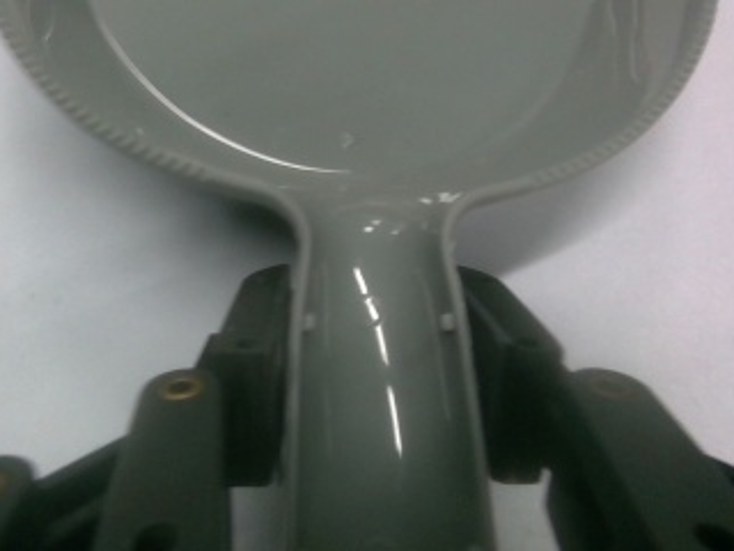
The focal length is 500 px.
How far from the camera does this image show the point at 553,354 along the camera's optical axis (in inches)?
2.96

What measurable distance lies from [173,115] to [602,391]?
10.2cm

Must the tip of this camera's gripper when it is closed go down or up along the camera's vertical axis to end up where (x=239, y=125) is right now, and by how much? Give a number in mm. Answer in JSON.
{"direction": "up", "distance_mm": 43}

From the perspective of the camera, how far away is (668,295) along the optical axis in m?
0.131

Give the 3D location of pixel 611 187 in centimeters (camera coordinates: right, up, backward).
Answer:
(6.5, 2.4, -13.9)

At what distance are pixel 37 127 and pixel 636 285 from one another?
15.9cm

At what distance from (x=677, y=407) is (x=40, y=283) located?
15.2 centimetres

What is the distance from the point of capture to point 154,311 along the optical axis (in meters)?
0.113

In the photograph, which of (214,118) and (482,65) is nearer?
(214,118)

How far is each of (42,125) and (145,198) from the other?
0.131 feet

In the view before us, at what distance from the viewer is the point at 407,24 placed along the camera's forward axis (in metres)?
0.137

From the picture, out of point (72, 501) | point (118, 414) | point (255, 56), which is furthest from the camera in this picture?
point (255, 56)

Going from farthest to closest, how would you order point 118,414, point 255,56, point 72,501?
point 255,56
point 118,414
point 72,501

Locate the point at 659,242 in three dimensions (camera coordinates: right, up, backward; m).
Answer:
(0.075, 0.009, -0.136)

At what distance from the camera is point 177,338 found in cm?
11.2

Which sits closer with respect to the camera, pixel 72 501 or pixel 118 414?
pixel 72 501

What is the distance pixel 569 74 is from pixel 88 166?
13.0cm

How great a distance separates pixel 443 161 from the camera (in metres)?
0.121

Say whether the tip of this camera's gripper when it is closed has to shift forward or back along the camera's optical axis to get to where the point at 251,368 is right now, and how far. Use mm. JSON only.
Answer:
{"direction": "back", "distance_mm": 41}

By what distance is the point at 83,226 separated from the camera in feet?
0.382

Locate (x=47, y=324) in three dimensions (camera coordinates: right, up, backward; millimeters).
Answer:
(-74, -11, -108)

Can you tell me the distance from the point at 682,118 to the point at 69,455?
18.0cm

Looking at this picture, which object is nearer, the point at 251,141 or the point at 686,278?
the point at 251,141

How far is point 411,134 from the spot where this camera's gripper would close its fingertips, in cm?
4.5

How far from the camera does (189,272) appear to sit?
0.335 feet

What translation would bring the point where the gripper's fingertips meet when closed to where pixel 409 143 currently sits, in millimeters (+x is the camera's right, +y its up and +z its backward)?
(11, 39, -8)

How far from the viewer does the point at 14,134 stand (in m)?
0.121
